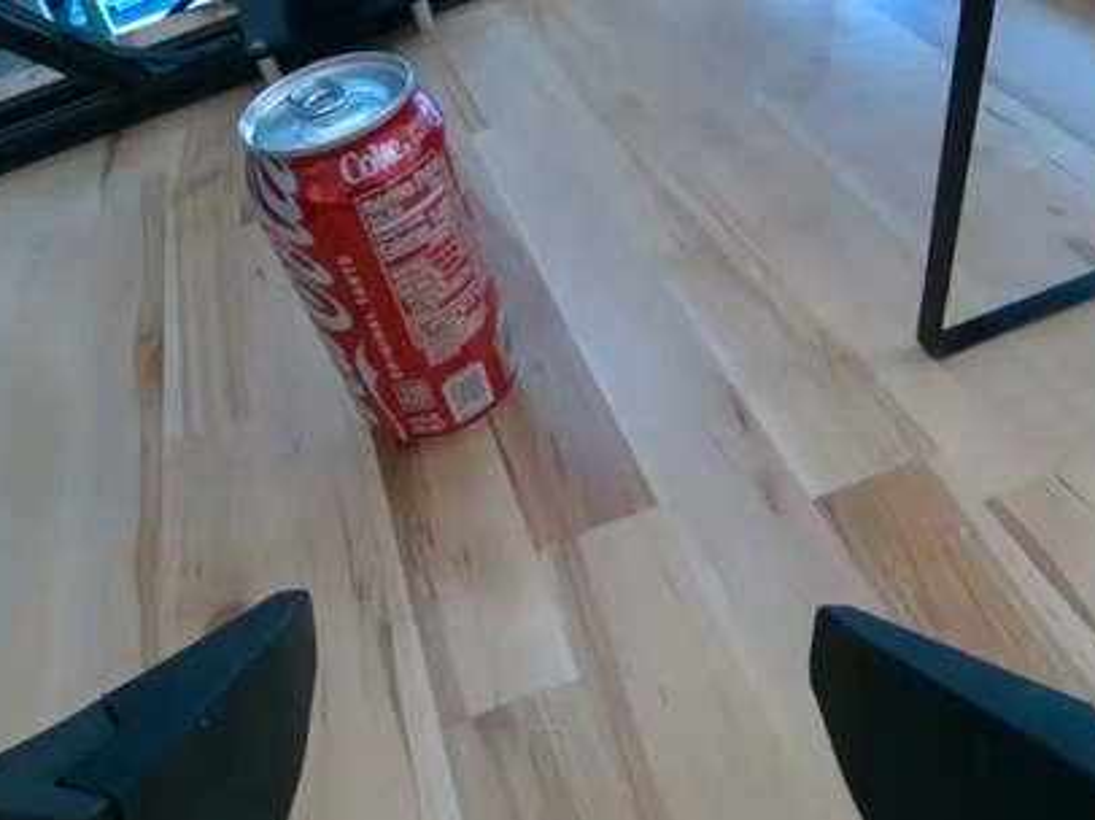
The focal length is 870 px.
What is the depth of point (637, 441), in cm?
31.1
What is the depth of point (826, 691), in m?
0.103
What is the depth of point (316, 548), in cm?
31.4
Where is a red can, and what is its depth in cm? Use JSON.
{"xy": [351, 165], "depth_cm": 24.8}
